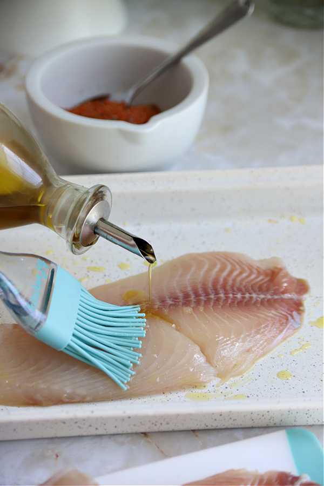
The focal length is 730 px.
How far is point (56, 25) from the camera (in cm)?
64.9
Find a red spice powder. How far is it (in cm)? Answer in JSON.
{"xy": [115, 110], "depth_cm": 53.7}
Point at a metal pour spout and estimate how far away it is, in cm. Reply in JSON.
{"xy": [125, 240], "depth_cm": 39.8}
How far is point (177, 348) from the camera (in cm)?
42.0
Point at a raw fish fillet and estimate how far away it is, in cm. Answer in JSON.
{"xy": [221, 305], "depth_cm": 44.5}
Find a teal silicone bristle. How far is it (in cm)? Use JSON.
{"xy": [93, 329], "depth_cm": 40.7}
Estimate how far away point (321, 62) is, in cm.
70.9
